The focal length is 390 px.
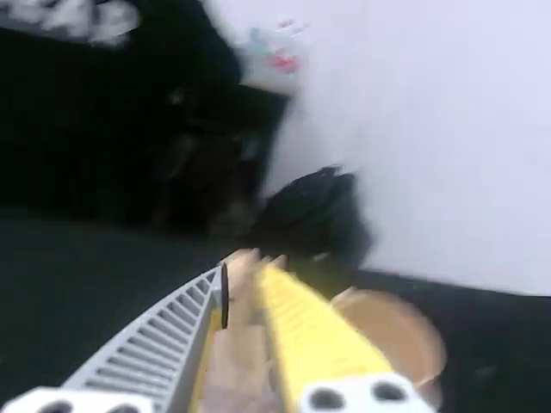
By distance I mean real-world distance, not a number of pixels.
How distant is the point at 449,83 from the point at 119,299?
0.69m

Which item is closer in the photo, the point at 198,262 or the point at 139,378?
the point at 139,378

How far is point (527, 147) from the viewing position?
0.62m

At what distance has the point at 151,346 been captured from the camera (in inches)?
3.41

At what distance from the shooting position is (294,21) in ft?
3.12

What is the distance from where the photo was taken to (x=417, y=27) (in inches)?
31.83

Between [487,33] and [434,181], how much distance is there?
277mm

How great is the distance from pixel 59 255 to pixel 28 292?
5.8cm

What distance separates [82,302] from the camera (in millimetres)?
409

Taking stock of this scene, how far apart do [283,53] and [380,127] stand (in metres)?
0.29

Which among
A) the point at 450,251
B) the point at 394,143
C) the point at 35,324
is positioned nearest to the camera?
the point at 35,324

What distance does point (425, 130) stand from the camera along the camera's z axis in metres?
0.80

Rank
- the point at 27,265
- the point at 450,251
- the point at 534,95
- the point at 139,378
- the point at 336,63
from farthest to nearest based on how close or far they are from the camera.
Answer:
1. the point at 336,63
2. the point at 450,251
3. the point at 534,95
4. the point at 27,265
5. the point at 139,378

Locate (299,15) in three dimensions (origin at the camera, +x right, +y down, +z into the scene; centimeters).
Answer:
(8.0, -44.8, 95.0)

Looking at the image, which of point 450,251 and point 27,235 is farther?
point 450,251

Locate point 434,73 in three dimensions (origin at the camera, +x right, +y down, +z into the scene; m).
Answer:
(0.332, -0.250, 0.777)

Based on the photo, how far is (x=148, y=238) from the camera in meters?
0.51

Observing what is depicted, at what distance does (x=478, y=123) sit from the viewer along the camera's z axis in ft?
2.30

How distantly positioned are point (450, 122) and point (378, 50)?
0.26 m

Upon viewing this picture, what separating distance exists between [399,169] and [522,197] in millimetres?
263

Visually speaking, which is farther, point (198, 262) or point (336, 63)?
point (336, 63)

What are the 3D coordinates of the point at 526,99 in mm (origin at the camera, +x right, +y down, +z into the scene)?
(415, -161, 625)

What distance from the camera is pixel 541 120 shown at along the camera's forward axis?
1.988 feet
